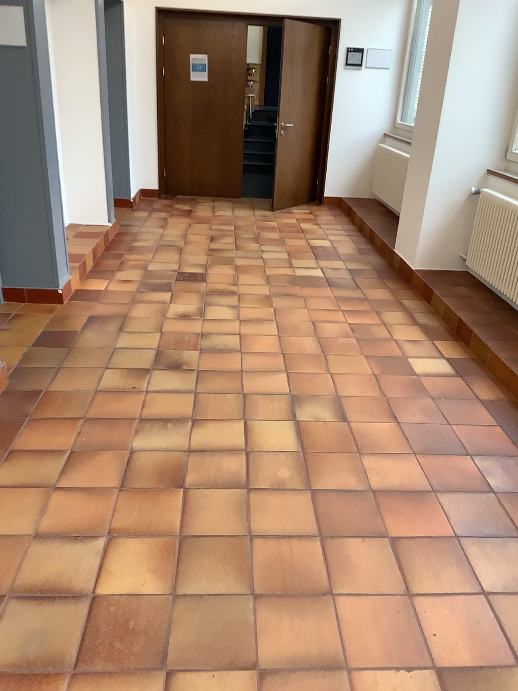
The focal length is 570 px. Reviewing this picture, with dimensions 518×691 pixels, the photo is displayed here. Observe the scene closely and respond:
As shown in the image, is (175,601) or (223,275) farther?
(223,275)

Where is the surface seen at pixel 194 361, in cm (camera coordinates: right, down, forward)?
(-36, 13, 325)

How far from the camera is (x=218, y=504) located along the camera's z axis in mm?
2168

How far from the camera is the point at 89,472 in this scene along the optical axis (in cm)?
230

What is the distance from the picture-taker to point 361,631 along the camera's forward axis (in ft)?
5.57

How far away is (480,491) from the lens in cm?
232

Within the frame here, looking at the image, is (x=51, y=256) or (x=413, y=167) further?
(x=413, y=167)

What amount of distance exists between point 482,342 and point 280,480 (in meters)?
1.84

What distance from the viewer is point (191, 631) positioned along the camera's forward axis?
1.67 metres

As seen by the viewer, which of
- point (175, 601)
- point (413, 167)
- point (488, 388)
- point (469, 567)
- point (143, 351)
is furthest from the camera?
point (413, 167)

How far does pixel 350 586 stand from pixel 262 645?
37cm

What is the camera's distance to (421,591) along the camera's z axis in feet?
6.07

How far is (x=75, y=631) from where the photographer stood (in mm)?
1646

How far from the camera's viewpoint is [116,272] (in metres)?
4.60

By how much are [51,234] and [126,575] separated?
2.65m

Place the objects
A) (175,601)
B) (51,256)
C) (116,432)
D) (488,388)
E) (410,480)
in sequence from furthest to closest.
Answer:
(51,256) → (488,388) → (116,432) → (410,480) → (175,601)

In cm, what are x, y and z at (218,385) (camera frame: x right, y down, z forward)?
(-21, 25, 301)

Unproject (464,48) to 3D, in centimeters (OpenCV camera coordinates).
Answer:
(146, -205, 408)

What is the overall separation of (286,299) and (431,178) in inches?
59.0

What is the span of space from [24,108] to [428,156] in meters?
2.89

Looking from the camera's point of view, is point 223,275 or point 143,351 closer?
point 143,351

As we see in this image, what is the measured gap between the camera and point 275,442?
8.43 ft

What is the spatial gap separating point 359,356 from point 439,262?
1699mm
